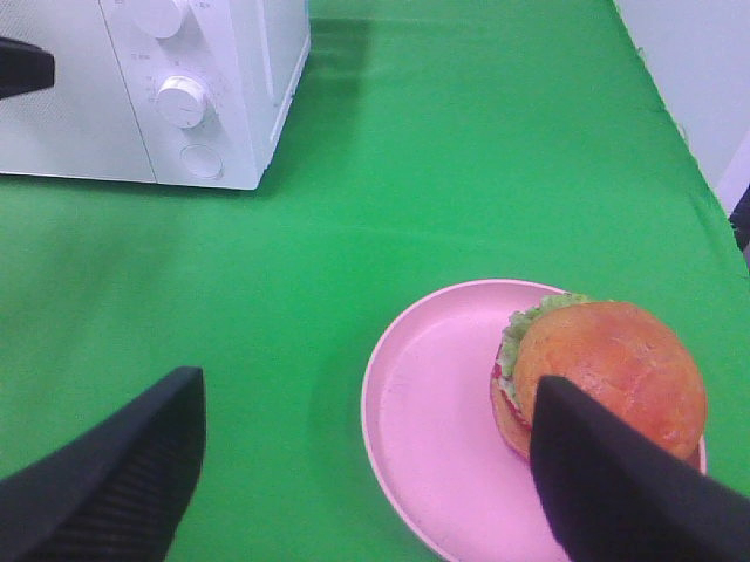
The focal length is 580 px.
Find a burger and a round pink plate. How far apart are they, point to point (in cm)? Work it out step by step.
Burger: at (604, 372), depth ≈ 28.9 cm
Round pink plate: at (434, 410), depth ≈ 38.6 cm
Difference in the image plane ≈ 8.6 cm
Depth difference = 38.6 - 28.9 = 9.7 cm
Total distance = √(difference in the image plane² + depth difference²) = √(8.6² + 9.7²) = 13.0 cm
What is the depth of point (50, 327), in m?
0.440
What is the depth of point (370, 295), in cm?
46.4
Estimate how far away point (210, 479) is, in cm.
36.0
